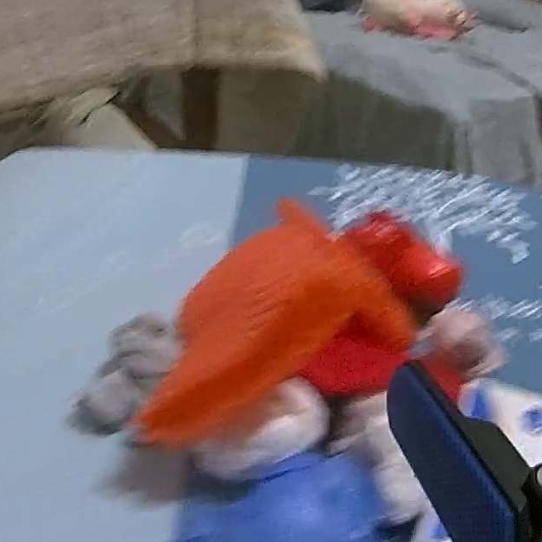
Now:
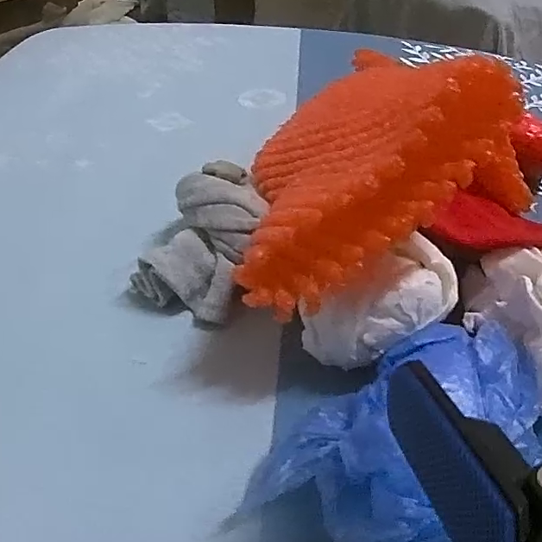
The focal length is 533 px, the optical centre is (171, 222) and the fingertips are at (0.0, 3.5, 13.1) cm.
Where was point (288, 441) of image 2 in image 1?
[182, 536]
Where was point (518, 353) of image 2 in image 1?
[363, 477]
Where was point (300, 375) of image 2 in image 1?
[198, 486]
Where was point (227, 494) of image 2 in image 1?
out of view
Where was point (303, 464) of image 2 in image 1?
out of view
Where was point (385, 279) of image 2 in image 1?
[261, 418]
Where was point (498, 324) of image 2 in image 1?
[351, 452]
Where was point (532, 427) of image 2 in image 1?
[370, 534]
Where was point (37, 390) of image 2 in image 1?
out of view
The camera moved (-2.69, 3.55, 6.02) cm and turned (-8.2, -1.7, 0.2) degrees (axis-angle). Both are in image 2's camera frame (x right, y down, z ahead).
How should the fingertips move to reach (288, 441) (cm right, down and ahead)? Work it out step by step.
Same point in image 1: (182, 536)
Lens distortion: too large to triangulate
Depth: about 15.1 cm
Right of the camera: about 3.6 cm
Down from the camera: about 6.7 cm
Offset = (right, down, depth) - fingertips = (3.6, 6.7, 15.1) - (0.0, 3.5, 13.1) = (3.6, 3.2, 2.0) cm
Between the fingers? no
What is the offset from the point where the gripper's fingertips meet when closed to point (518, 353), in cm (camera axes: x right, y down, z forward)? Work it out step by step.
Same point in image 1: (363, 477)
Lens distortion: too large to triangulate
Depth: about 14.2 cm
Right of the camera: about 11.2 cm
Down from the camera: about 4.2 cm
Offset = (right, down, depth) - fingertips = (11.2, 4.2, 14.2) - (0.0, 3.5, 13.1) = (11.2, 0.7, 1.1) cm
Between the fingers? no
